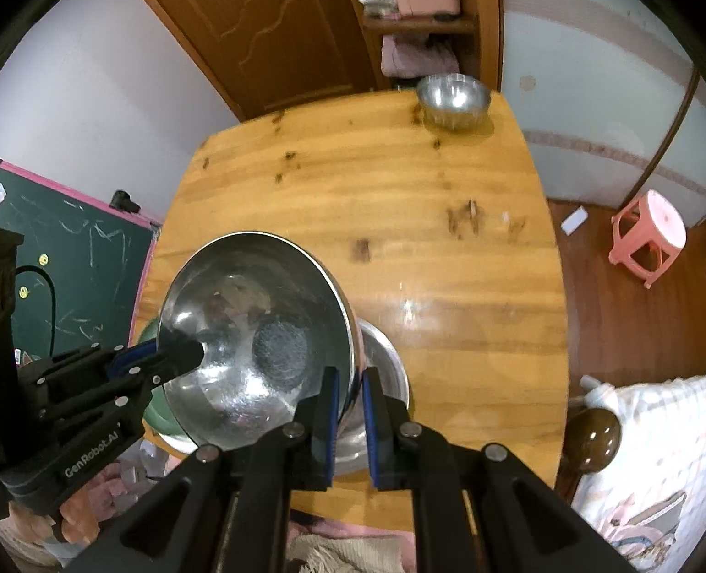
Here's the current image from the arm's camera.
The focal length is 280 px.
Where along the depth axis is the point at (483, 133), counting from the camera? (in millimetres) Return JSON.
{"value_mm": 347}
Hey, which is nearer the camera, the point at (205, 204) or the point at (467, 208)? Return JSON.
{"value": "point at (467, 208)"}
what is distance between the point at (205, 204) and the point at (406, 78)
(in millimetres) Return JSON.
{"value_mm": 849}
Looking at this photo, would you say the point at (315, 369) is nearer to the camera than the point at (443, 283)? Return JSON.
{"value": true}
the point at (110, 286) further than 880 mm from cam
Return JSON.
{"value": false}
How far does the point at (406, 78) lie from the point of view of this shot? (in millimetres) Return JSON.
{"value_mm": 808}
